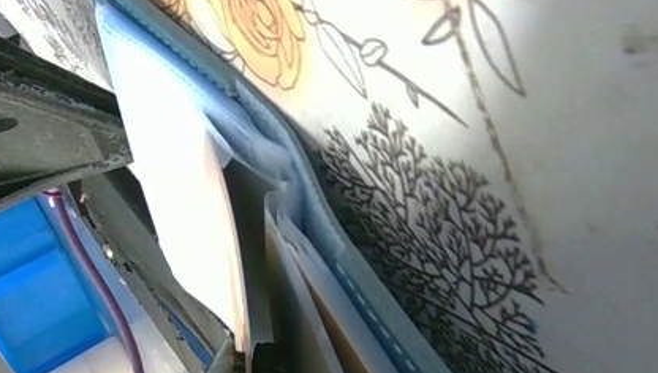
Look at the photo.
For the surface at (223, 369) versus the surface at (158, 274), the deeper object is the surface at (158, 274).
For the surface at (492, 207) versus the surface at (437, 323), the deeper object is the surface at (437, 323).
The surface at (310, 248) and the surface at (437, 323) sit about 0.9 in from each other.
The distance from the camera to the surface at (345, 162) is 4.3 in.
